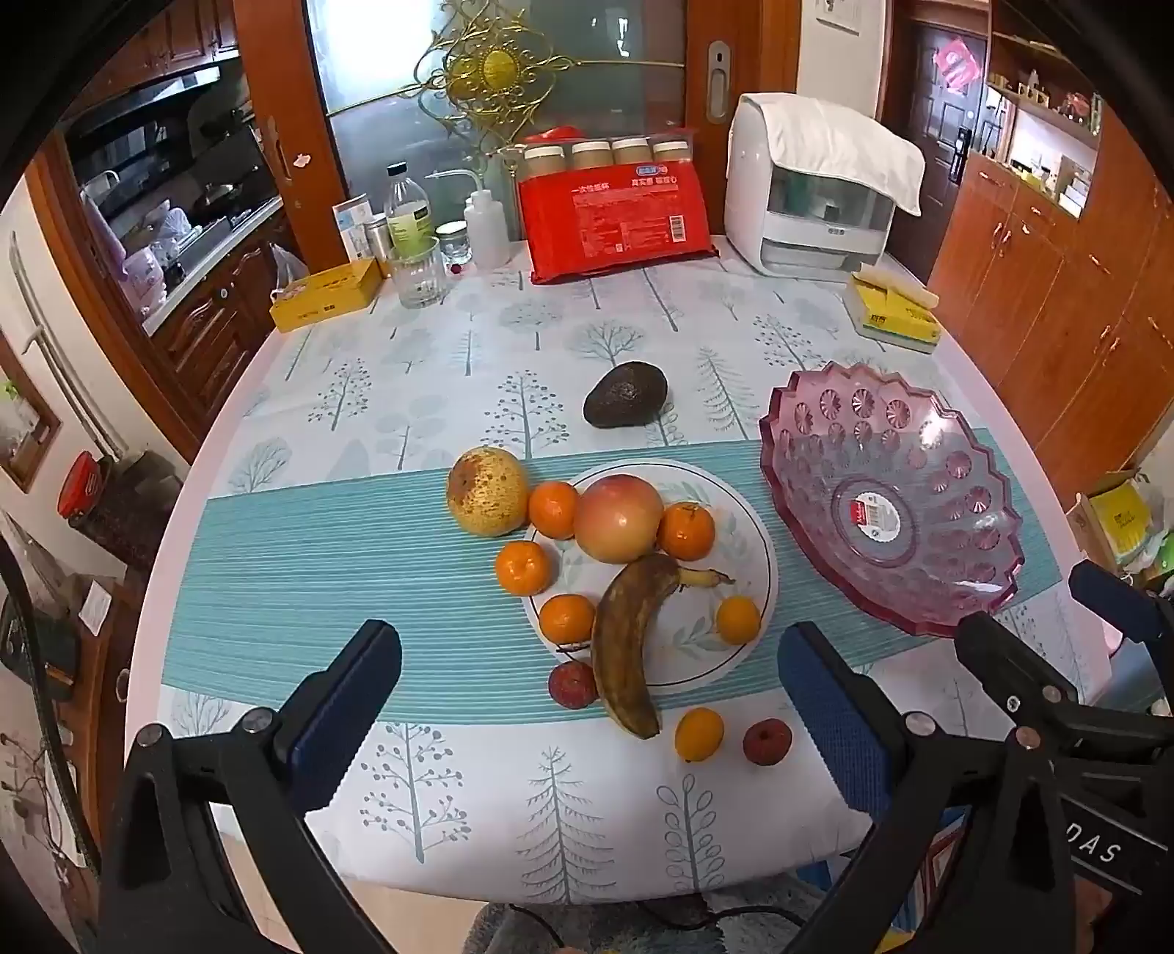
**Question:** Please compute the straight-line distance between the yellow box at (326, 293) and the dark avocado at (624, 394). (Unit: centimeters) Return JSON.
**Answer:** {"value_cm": 52.7}

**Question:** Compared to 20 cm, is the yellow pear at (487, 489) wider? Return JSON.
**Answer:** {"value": false}

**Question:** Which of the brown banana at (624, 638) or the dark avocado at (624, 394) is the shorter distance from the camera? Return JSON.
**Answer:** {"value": "brown banana"}

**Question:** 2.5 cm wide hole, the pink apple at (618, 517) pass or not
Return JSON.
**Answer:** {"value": false}

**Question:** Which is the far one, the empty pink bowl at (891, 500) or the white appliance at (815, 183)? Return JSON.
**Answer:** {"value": "white appliance"}

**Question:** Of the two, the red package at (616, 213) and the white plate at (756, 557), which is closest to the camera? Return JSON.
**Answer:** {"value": "white plate"}

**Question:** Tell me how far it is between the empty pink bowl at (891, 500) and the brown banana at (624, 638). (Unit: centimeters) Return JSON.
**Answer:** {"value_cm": 29.6}

